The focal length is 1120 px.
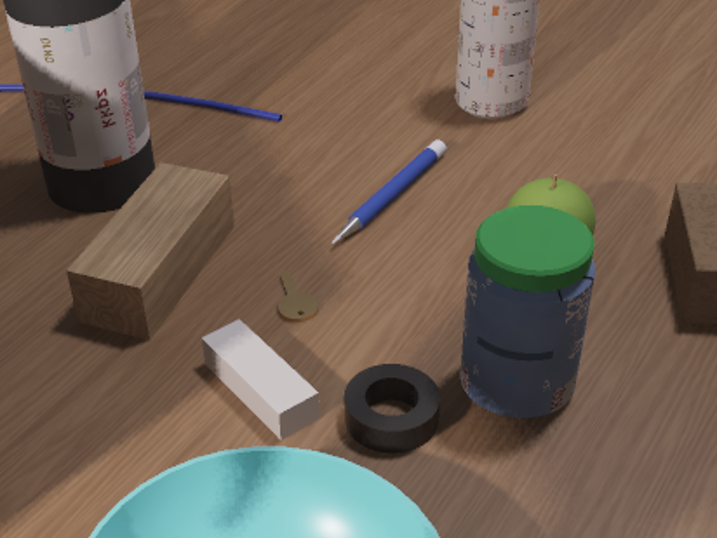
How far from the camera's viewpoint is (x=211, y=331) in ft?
2.441

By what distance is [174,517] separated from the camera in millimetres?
583

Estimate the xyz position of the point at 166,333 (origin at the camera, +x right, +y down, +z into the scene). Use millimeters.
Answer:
(-129, 43, 743)

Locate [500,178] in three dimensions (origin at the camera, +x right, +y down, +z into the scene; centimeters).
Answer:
(10.8, -6.9, 88.1)

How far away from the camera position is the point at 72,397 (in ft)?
2.280

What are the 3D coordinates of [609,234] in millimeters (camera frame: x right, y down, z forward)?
(178, -24, 823)

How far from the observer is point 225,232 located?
823 millimetres

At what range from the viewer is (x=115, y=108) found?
0.810 m

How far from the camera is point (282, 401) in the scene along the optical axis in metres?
0.660

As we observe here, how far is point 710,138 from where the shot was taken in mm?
919

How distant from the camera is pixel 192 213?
0.773 metres

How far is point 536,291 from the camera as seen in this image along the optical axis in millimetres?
616
